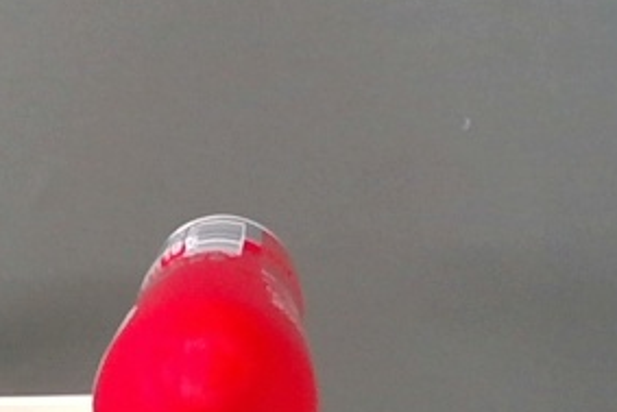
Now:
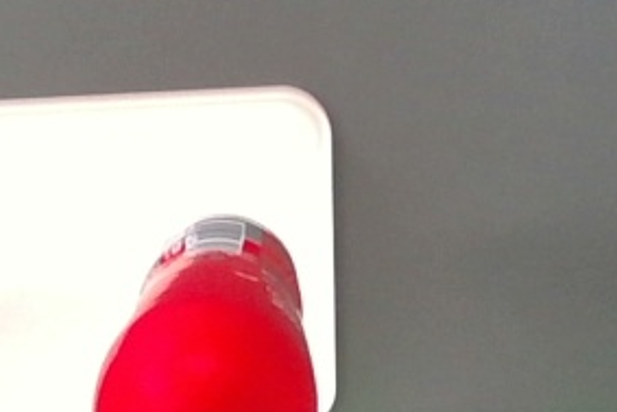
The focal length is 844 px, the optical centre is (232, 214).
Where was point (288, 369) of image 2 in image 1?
on the gripper
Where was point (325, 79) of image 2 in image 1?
hidden
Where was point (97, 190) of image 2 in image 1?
out of view
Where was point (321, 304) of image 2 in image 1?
out of view
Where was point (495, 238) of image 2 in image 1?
out of view
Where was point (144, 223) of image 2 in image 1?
out of view
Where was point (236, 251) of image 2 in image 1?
moved
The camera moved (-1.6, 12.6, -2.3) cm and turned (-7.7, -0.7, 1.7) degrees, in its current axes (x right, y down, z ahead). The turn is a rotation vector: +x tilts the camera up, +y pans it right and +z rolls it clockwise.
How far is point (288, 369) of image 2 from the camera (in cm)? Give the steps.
In image 1: it moves with the camera, so can't triangulate
Estimated depth ≈ 17.9 cm
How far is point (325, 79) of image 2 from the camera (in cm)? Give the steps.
In image 1: hidden, so can't triangulate
Estimated depth ≈ 58.7 cm
